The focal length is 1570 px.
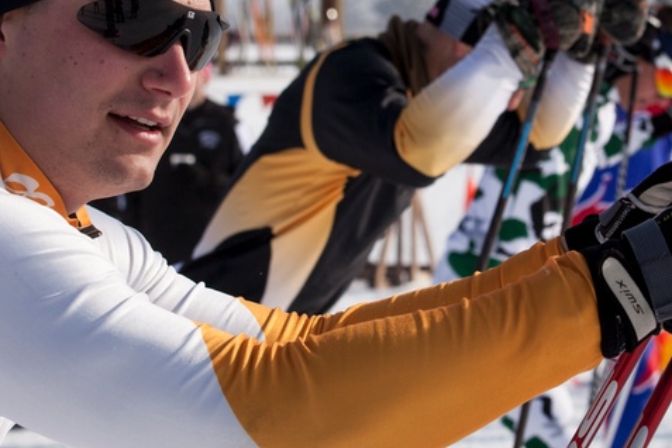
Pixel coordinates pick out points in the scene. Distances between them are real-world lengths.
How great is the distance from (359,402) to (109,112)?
558 mm

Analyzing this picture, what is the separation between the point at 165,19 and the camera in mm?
1891

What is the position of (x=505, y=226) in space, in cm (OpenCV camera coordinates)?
(57, 1, 528)

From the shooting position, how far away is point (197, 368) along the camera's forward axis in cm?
153

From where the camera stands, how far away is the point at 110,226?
7.09ft

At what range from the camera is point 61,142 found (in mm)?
1884

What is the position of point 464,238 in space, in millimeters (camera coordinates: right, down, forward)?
(441, 51, 5415)

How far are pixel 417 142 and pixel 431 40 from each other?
0.60m

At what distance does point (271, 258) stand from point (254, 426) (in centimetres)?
204

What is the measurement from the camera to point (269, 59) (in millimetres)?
25656

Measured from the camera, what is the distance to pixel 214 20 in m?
2.00

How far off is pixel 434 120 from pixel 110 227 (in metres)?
1.40

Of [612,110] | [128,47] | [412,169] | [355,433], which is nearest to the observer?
[355,433]

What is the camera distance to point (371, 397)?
1525mm

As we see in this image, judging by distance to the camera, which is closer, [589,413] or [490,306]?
[490,306]

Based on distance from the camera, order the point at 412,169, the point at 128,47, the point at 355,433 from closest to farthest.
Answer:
1. the point at 355,433
2. the point at 128,47
3. the point at 412,169

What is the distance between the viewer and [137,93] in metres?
1.89

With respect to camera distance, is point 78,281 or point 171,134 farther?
point 171,134

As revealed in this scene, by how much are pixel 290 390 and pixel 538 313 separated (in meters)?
0.26

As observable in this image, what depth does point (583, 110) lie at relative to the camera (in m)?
4.42

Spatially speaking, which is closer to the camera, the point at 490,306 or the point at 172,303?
the point at 490,306

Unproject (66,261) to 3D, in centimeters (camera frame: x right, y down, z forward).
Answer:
(-26, 4, 155)

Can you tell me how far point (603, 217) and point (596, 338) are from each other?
8.1 inches
